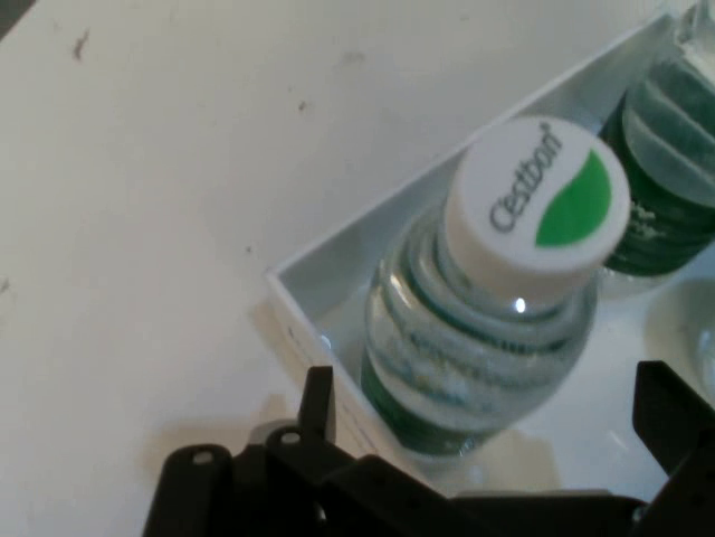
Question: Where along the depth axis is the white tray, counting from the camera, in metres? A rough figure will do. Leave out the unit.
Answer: 0.30

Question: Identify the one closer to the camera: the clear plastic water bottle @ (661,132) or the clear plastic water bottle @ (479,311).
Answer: clear plastic water bottle @ (479,311)

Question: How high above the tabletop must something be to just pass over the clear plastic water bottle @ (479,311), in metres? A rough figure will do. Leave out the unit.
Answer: 0.19

